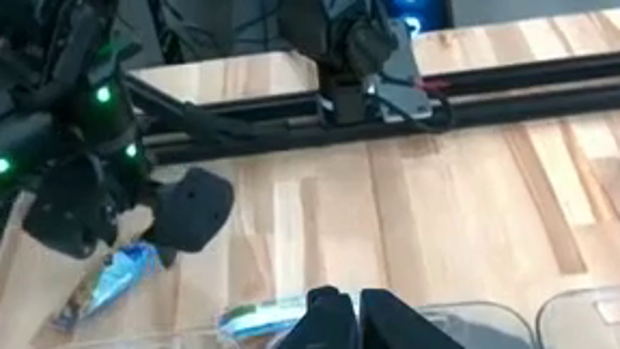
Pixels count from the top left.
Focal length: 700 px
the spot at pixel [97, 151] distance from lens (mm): 491
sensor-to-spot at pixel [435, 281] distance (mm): 599
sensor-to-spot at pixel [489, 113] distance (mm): 733
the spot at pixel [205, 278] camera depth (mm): 629
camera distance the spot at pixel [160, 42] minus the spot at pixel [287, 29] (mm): 1172
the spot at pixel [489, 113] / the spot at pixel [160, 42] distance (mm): 1280
